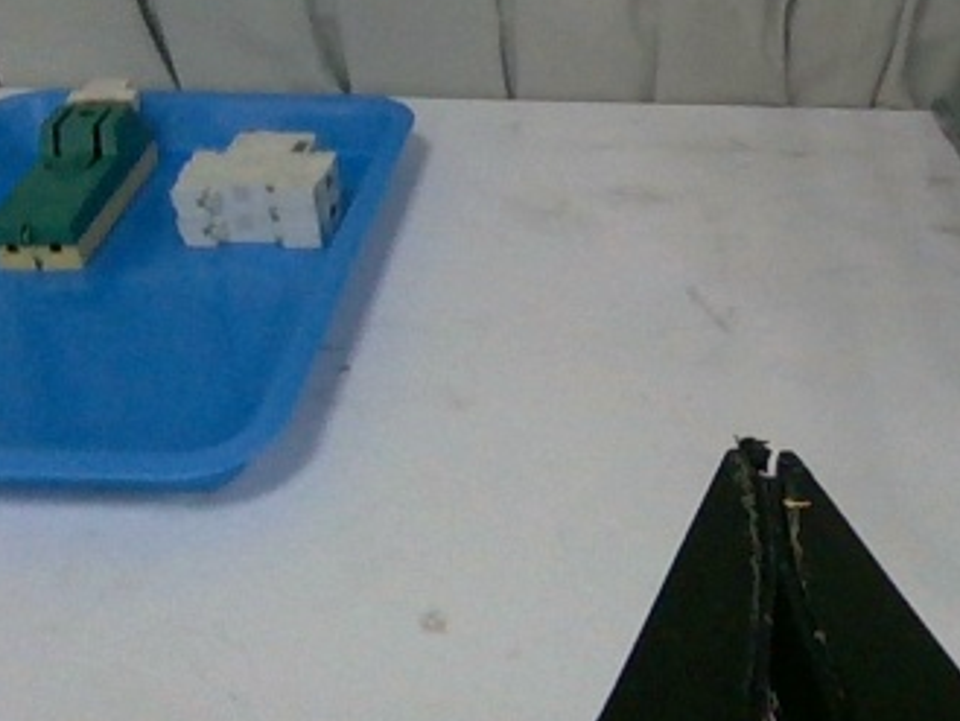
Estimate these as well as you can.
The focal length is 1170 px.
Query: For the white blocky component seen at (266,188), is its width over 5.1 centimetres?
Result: Yes.
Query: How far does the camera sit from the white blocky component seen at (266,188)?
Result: About 583 millimetres.
